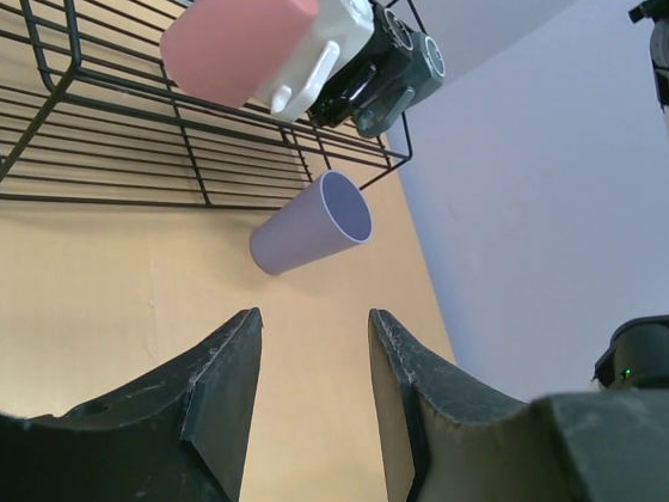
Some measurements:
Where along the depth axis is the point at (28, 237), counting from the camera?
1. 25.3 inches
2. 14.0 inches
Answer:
2
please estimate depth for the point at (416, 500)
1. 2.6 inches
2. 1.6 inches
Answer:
1
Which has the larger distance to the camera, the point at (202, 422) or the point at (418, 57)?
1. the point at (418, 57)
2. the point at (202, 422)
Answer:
1
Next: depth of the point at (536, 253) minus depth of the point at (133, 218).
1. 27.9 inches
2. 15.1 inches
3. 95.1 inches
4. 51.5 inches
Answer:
2
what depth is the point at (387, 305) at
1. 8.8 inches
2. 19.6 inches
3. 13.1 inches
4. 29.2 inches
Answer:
4
